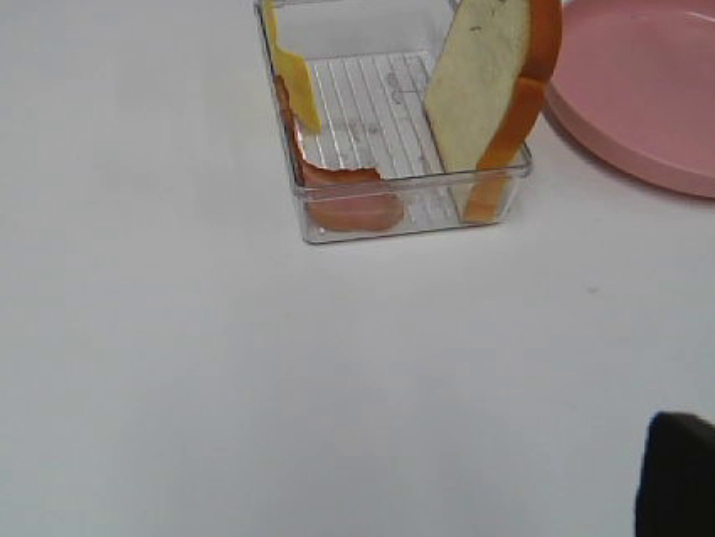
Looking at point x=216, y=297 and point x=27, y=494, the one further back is point x=216, y=297.
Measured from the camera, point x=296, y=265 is 46.9 cm away.
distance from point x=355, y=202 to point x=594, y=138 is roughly 16.7 cm
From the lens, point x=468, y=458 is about 40.0 cm away.
